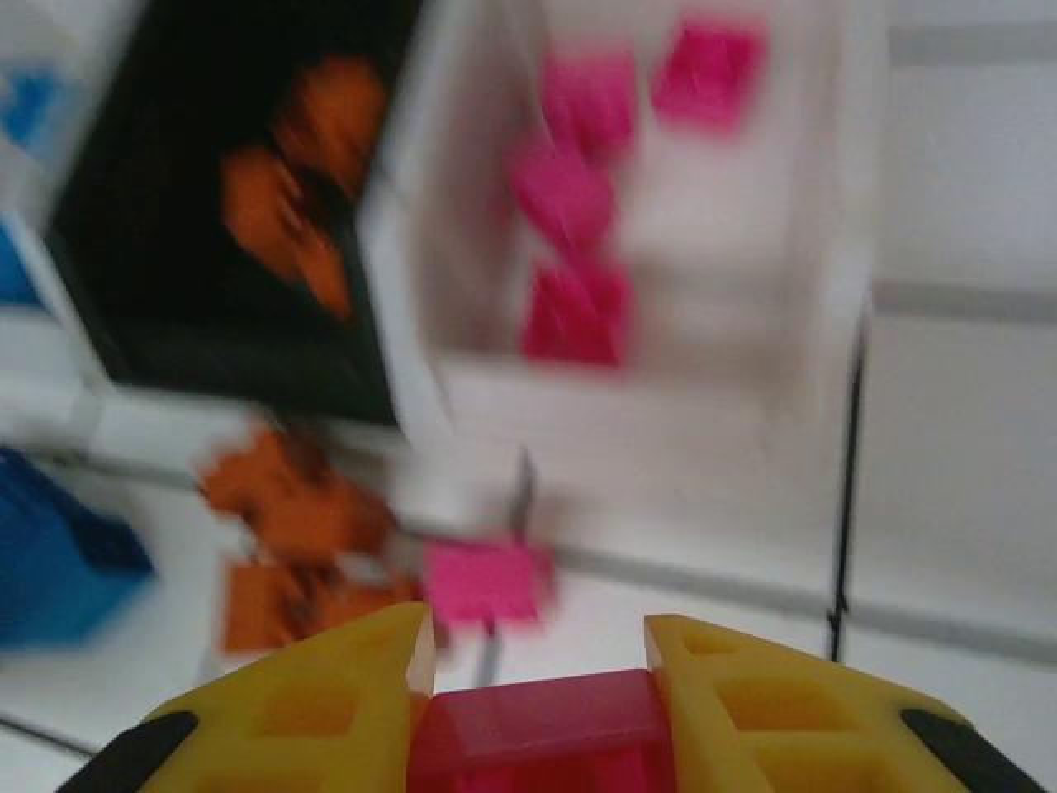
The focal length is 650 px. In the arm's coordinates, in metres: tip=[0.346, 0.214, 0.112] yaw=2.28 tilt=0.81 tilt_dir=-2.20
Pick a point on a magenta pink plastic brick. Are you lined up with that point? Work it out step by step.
Magenta pink plastic brick: at (539, 739)
Going straight down, the gripper lands at: (542, 644)
Gap right in the image: about 0.005 m
Gap up in the image: about -0.008 m
Image right, in the arm's axes = (cos(yaw), sin(yaw)) = (cos(2.28), sin(2.28)) = (-0.651, 0.759)
Image up, in the arm's axes = (-sin(yaw), cos(yaw)) = (-0.759, -0.651)
Move = gap right * image right + gap up * image up = 0.005 * (-0.651, 0.759) + (-0.008) * (-0.759, -0.651) = (0.003, 0.009) m
Target = tip + move = (0.346, 0.214) + (0.003, 0.009) = (0.349, 0.223) m
Length of the move = sqrt(0.003^2 + 0.009^2) = 0.009 m
Lined up (within 0.02 m)? 0.009 < 0.02, so yes
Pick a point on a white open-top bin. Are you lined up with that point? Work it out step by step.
White open-top bin: at (661, 430)
Going straight down, the gripper lands at: (542, 644)
Gap right in the image: about 0.016 m
Gap up in the image: about 0.051 m
Image right, in the arm's axes = (cos(yaw), sin(yaw)) = (cos(2.28), sin(2.28)) = (-0.651, 0.759)
Image up, in the arm's axes = (-sin(yaw), cos(yaw)) = (-0.759, -0.651)
Move = gap right * image right + gap up * image up = 0.016 * (-0.651, 0.759) + 0.051 * (-0.759, -0.651) = (-0.049, -0.021) m
Target = tip + move = (0.346, 0.214) + (-0.049, -0.021) = (0.297, 0.193) m
Length of the move = sqrt((-0.049)^2 + (-0.021)^2) = 0.053 m
Lined up (within 0.02 m)? 0.053 >= 0.02, so no
